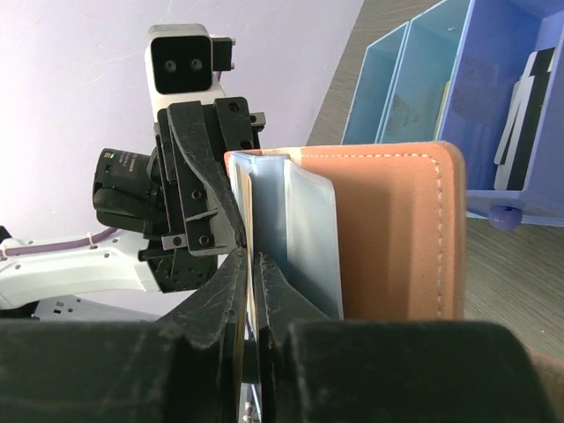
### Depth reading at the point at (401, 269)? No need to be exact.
Approximately 118 millimeters.

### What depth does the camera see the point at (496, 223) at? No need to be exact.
Approximately 261 millimeters.

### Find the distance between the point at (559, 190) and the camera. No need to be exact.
Approximately 225 millimeters.

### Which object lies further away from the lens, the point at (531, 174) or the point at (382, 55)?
The point at (382, 55).

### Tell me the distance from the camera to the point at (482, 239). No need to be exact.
Approximately 314 millimeters.

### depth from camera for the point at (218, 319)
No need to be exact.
Approximately 78 millimeters.

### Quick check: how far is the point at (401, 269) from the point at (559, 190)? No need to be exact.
Approximately 164 millimeters.

